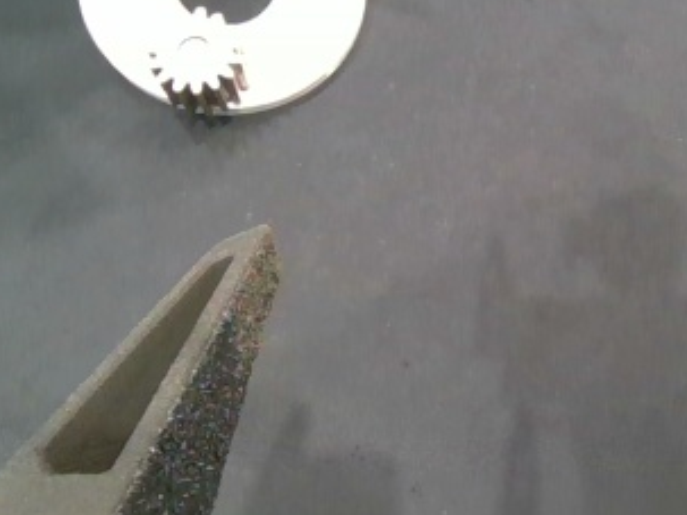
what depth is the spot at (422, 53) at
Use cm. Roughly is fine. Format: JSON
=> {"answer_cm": 39}
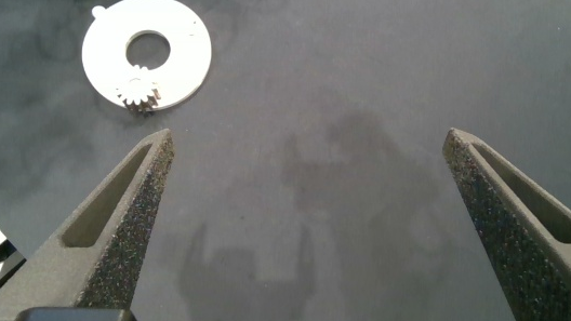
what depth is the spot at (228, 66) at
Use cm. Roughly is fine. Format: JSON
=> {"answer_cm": 40}
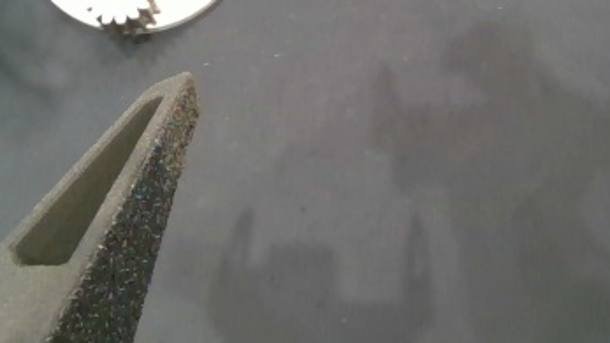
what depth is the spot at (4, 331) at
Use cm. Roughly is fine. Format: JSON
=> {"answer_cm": 8}
